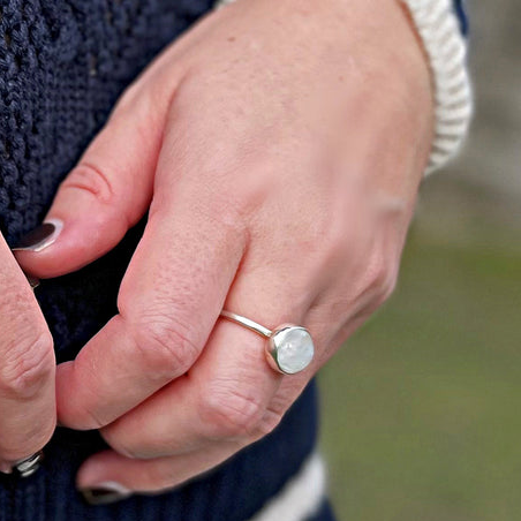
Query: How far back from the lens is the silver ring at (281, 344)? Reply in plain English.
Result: The range from the camera to the silver ring at (281, 344) is 26.3 centimetres.
